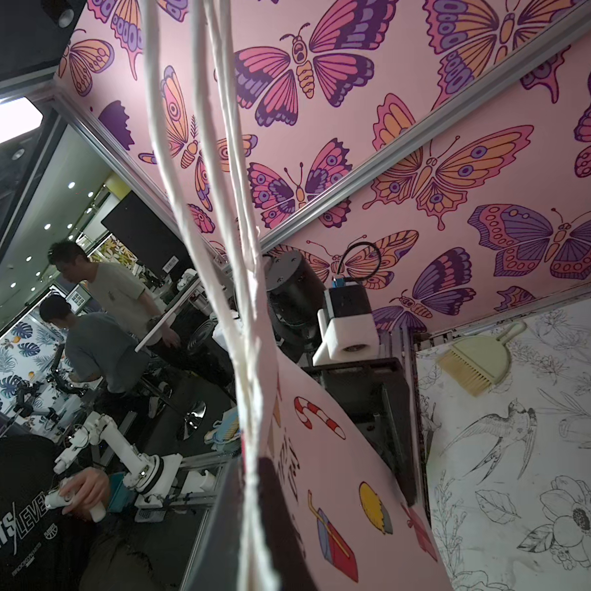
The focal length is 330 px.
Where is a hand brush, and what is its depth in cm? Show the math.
Location: (475, 362)
Edge pixels: (458, 382), (513, 323)
Size in the image = sqrt((513 - 458)^2 + (382 - 323)^2) = 81 px
True size ≈ 15.0 cm
Depth = focal length * true size / size in the image = 330 * 15.0 / 81 = 61.1 cm
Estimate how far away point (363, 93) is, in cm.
56.5
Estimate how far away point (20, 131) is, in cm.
60.3
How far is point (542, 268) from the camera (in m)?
0.643
